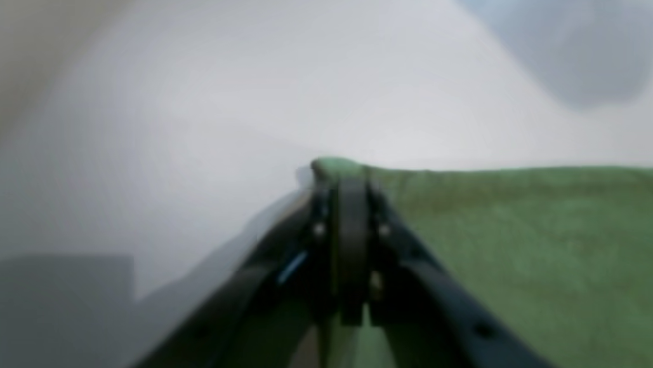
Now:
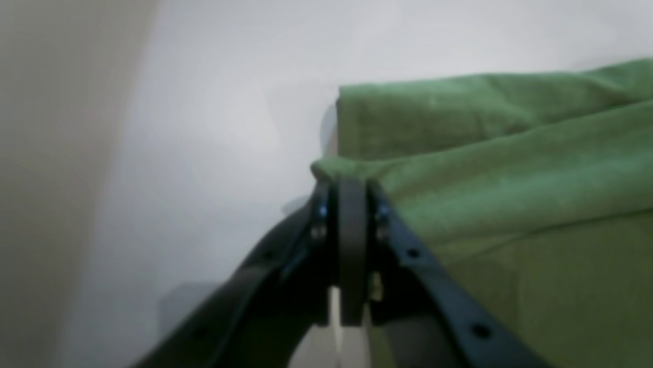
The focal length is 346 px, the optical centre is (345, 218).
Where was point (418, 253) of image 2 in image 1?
on the gripper
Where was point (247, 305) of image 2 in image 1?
on the gripper
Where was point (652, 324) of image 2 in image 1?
out of view
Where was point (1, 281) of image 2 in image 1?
out of view
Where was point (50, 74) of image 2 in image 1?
out of view
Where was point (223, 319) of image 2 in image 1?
on the gripper
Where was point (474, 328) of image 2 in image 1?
on the gripper
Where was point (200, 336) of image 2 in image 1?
on the gripper
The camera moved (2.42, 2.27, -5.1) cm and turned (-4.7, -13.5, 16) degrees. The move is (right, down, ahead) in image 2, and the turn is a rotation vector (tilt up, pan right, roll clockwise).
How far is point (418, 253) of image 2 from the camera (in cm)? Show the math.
Match in image 1: it moves with the camera, so can't triangulate
Depth by eye ≈ 8.6 cm
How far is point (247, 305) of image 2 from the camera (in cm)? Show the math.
Match in image 1: it moves with the camera, so can't triangulate
Depth by eye ≈ 6.7 cm
